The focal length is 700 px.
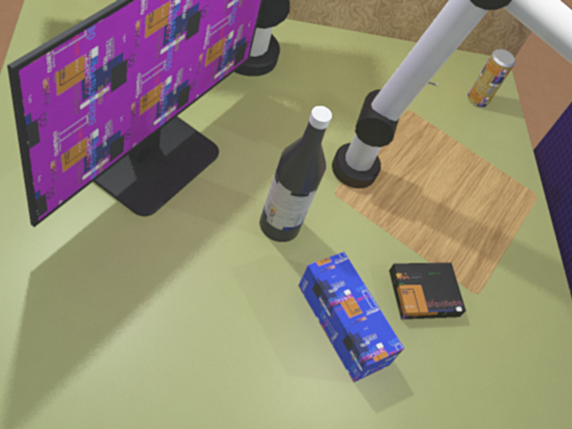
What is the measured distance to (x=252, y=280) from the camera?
1.190 m

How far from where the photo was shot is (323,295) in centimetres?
112.7

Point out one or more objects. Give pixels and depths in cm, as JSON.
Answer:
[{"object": "can", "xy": [491, 78], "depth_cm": 149.1}, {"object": "monitor", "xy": [124, 100], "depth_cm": 105.9}, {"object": "box", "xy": [426, 290], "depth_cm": 121.9}]

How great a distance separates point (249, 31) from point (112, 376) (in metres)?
0.660

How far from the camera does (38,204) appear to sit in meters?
1.036

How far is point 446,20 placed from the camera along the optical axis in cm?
103.4

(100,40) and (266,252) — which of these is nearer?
(100,40)

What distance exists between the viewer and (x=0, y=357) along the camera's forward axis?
1.027 meters

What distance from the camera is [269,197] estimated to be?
3.876 ft

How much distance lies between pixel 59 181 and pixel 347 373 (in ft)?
1.776

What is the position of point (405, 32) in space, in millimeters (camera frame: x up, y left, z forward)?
(426, -279, 1622)

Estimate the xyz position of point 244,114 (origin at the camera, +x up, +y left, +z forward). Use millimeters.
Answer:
(200, 83, 1398)

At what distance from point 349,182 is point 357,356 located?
0.381m

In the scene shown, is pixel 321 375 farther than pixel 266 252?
No

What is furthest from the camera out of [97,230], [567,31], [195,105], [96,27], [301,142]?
[195,105]

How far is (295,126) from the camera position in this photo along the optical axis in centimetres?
141.0

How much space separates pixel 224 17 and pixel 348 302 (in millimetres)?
517

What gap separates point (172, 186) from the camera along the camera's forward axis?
49.24 inches
